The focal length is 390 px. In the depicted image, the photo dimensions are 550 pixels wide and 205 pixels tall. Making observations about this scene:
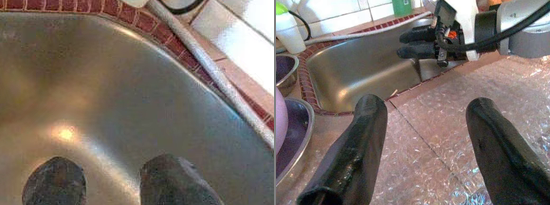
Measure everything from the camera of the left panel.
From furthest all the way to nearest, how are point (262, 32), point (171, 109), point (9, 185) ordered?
point (262, 32)
point (171, 109)
point (9, 185)

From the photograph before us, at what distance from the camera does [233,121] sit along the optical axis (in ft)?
1.117

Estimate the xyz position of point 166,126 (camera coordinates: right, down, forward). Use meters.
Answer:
(0.027, 0.024, 0.367)

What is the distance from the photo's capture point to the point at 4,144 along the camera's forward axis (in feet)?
1.082

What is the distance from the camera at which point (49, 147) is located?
1.212 ft

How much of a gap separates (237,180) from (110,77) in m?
0.148

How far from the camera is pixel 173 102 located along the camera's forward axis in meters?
0.361

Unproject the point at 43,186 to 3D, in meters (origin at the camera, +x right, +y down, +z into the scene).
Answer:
(-0.020, 0.018, 0.078)

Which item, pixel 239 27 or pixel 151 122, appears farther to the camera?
pixel 239 27

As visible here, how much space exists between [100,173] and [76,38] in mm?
141

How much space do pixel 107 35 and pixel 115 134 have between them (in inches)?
3.91

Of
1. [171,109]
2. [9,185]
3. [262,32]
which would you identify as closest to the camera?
[9,185]

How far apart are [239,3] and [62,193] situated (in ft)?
1.246

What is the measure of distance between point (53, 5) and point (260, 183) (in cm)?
22.5

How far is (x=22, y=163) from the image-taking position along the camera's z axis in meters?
0.343

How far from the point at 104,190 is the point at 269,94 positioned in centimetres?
19.4

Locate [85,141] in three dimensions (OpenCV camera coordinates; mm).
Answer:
(-53, 41, 388)

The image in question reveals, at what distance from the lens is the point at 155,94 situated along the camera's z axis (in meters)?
0.366

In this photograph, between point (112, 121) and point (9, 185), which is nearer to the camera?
point (9, 185)

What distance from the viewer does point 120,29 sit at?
1.148ft

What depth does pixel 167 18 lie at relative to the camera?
377mm

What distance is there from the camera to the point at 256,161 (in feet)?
1.100
